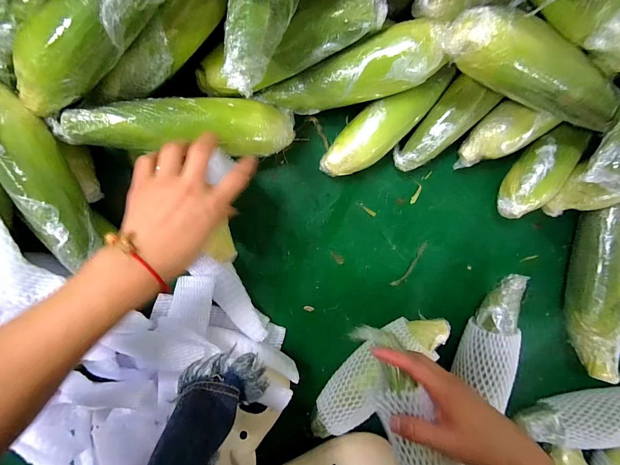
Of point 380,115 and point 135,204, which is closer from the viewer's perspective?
point 135,204

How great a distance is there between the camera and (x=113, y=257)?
24.5cm

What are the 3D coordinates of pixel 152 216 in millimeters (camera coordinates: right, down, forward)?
(-135, -14, 264)

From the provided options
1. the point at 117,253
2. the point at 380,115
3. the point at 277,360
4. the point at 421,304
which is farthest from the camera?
the point at 421,304

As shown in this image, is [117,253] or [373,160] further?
[373,160]

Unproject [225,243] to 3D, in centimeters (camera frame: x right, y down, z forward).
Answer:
(-10.3, 1.4, 37.5)

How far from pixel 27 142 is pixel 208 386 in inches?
11.26

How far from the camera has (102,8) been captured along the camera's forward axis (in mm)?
244

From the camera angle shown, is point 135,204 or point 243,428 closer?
point 135,204

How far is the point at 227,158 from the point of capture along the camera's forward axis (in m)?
0.347

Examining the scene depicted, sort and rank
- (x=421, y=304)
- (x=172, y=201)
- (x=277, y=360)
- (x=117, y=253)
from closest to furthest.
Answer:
1. (x=117, y=253)
2. (x=172, y=201)
3. (x=277, y=360)
4. (x=421, y=304)

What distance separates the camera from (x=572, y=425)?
469 millimetres

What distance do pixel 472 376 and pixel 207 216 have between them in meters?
0.417

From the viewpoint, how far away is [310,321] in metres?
0.467

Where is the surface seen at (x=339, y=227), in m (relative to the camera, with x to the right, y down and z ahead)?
(0.043, -0.008, 0.445)

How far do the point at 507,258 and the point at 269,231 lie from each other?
36.8cm

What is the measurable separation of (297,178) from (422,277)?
238 millimetres

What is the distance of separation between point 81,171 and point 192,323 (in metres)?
0.228

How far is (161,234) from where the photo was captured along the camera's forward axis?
26.1 centimetres

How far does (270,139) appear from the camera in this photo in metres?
0.368

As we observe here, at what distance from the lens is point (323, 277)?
17.91 inches

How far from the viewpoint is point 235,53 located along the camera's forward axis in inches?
9.86

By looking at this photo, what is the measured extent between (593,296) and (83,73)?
2.205 ft
